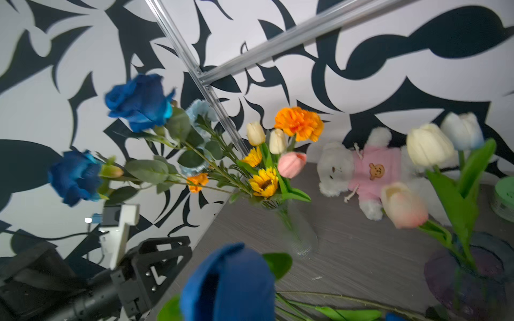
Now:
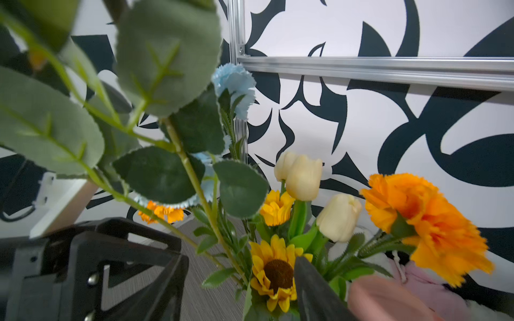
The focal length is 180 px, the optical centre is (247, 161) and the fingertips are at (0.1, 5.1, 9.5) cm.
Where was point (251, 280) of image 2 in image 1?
[253, 193]
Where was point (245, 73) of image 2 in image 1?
[203, 103]
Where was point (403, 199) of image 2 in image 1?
[284, 119]
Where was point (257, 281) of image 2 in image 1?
[257, 192]
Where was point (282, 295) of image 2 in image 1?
[268, 190]
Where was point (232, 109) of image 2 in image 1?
[206, 120]
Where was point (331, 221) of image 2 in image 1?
[273, 145]
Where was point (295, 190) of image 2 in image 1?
[253, 141]
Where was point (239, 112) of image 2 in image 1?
[212, 118]
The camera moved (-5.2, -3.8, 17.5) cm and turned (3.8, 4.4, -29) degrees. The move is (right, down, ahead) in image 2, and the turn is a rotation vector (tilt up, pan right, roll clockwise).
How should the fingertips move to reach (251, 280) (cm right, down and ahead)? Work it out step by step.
In image 1: (253, 193)
Lens distortion: small
With the camera's turn undone = (253, 193) rotated by (-3.8, -4.4, 29) degrees = (220, 201)
Parallax in y = 201 - 280 = -79 px
Pixels from centre = 201 - 161 = 40 px
Depth = (focal length * move down - pixels from centre * move ahead) / parallax = (180 * (-3.8) - 40 * 17.5) / (-79) = (-684 - 700) / (-79) = -1384 / (-79) = 17.5 cm
Right of the camera ~ 0.4 cm
Down from the camera ~ 10.8 cm
Offset = (right, down, depth) - fingertips = (0.4, 10.8, 17.5) - (0.1, 5.1, 9.5) = (0.3, 5.7, 8.0) cm
Is that point where the fingertips would close? no
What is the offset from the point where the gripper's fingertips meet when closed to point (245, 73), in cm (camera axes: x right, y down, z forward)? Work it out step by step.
In image 1: (203, 103)
Lens distortion: small, but non-square pixels can throw off triangulation
Depth ~ 16.5 cm
Right of the camera ~ -0.2 cm
Down from the camera ~ -7.6 cm
Offset = (right, down, depth) - fingertips = (-0.2, -7.6, 16.5) - (0.1, 5.1, 9.5) = (-0.3, -12.7, 7.0) cm
Is that point where the fingertips would close? no
